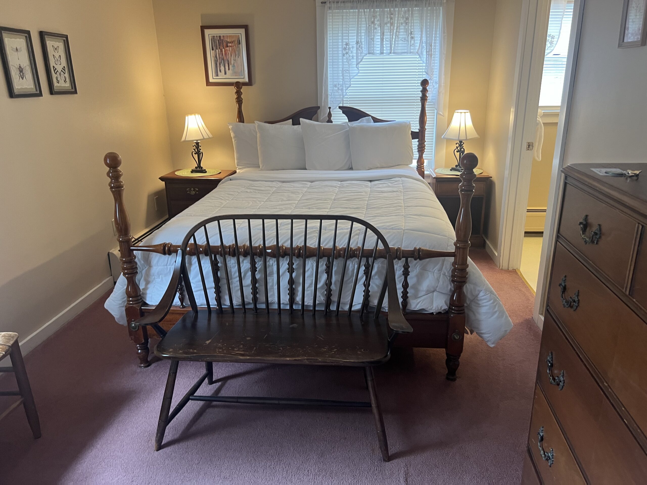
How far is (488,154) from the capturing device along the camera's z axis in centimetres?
392

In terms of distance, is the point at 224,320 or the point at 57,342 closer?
the point at 224,320

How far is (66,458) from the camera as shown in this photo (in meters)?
1.78

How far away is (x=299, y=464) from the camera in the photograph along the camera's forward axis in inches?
68.8

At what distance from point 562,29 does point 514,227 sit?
1753mm

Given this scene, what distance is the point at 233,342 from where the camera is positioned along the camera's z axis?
1745 millimetres

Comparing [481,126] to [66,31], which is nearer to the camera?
[66,31]

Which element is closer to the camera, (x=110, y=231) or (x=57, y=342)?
(x=57, y=342)

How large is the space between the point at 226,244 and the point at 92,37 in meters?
2.07

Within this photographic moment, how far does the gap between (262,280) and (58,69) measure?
1.91 meters

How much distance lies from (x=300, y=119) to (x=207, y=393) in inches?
91.8

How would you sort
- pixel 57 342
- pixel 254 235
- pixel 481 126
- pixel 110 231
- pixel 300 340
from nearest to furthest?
pixel 300 340 → pixel 254 235 → pixel 57 342 → pixel 110 231 → pixel 481 126

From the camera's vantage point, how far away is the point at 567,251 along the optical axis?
1175 millimetres

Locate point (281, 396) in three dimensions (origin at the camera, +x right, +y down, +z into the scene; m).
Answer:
(-0.19, 0.72, 2.13)

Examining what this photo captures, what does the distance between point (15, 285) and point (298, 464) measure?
70.5 inches

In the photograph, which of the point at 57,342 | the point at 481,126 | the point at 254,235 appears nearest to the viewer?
the point at 254,235

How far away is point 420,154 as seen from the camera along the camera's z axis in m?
3.84

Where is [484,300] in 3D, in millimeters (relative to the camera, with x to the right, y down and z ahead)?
(718, 260, 2039)

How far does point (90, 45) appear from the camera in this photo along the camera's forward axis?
123 inches

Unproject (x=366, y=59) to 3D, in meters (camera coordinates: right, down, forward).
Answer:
(0.37, -1.56, 3.91)

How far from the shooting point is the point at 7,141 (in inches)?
93.8

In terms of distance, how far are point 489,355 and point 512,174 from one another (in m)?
1.48

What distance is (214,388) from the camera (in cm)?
219
